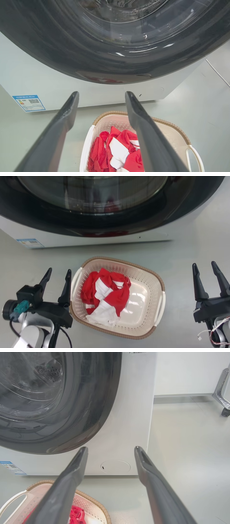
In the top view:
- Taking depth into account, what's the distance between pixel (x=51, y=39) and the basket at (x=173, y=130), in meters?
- 0.380 metres
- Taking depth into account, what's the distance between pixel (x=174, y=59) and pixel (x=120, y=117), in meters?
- 0.228 metres
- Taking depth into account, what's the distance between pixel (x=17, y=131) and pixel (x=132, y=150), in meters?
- 0.380 metres
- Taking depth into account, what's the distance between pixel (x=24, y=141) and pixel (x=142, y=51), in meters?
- 0.447 metres
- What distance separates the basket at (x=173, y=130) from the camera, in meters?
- 0.344 metres
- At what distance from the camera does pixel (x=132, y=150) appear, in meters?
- 0.337 metres
